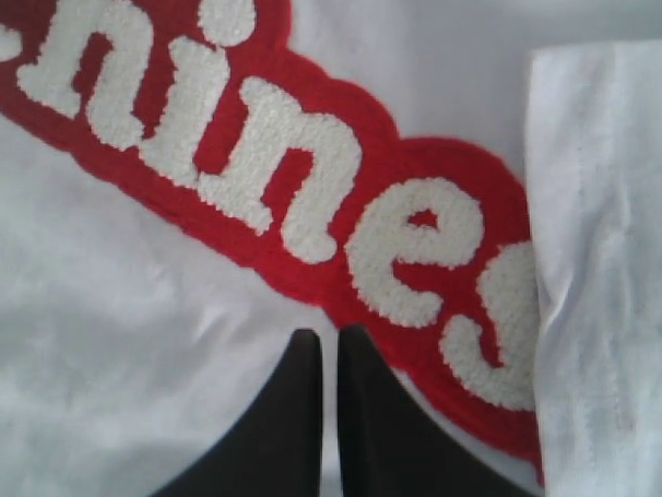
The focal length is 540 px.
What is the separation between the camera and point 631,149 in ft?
0.41

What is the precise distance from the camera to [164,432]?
0.19 meters

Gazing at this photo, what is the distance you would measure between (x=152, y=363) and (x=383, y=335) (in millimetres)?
81

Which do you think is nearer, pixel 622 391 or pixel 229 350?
pixel 622 391

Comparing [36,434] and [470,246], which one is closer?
[470,246]

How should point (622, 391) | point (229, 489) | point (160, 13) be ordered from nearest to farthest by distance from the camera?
point (229, 489), point (622, 391), point (160, 13)

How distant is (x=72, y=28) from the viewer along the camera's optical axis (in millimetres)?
177

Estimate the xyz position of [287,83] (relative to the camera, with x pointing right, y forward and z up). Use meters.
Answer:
(-0.013, 0.161, 0.050)

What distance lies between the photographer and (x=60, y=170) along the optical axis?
186mm

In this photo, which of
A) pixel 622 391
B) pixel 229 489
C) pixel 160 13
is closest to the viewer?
pixel 229 489

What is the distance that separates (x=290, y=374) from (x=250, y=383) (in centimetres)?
8.5

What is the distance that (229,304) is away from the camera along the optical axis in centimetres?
17.6

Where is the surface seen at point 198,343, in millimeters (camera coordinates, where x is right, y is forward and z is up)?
(-44, 179, -31)

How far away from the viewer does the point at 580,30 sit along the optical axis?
138mm

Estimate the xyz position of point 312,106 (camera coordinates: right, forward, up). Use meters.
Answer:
(-0.005, 0.161, 0.043)

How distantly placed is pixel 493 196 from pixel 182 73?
10.2 centimetres

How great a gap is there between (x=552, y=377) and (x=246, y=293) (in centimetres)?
9.2

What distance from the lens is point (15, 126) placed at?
188 mm

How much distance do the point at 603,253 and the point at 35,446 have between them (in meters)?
0.20

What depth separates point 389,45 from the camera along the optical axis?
153 mm

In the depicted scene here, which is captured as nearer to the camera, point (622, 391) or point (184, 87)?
point (622, 391)

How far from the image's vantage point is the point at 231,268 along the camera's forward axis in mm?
175

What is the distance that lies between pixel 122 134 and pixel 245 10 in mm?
58
